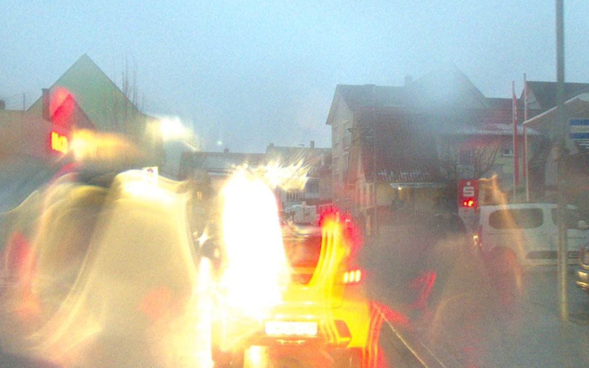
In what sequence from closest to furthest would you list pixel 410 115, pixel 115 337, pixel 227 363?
pixel 227 363 → pixel 115 337 → pixel 410 115

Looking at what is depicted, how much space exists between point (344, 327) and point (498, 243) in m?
13.7

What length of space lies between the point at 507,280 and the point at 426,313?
20.9 ft

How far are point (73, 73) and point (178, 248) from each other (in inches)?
1195

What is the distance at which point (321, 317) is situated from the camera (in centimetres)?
756

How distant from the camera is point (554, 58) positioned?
11412 mm

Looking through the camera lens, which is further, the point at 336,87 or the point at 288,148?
the point at 336,87

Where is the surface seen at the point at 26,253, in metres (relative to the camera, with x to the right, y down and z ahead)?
(-5.50, 1.36, 16.21)

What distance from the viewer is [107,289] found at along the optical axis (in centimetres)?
2257

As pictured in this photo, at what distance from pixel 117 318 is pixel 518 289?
8412 millimetres

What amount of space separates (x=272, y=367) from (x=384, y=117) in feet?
164

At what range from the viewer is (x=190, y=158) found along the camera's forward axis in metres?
48.7

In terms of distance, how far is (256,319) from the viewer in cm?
758

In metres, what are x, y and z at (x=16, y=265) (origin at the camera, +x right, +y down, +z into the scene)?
(-5.58, 1.55, 15.81)

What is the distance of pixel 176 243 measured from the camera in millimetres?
35734

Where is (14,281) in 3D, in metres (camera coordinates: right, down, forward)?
(-5.59, 1.86, 15.74)

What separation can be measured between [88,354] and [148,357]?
33.3 inches

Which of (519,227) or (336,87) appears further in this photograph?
(336,87)

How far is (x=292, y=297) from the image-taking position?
764 cm

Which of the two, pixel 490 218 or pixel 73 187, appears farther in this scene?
pixel 73 187

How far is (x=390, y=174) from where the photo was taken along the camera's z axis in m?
53.4

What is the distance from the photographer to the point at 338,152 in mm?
73186

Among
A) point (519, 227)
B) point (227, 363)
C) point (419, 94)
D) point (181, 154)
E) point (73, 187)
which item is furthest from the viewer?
point (419, 94)
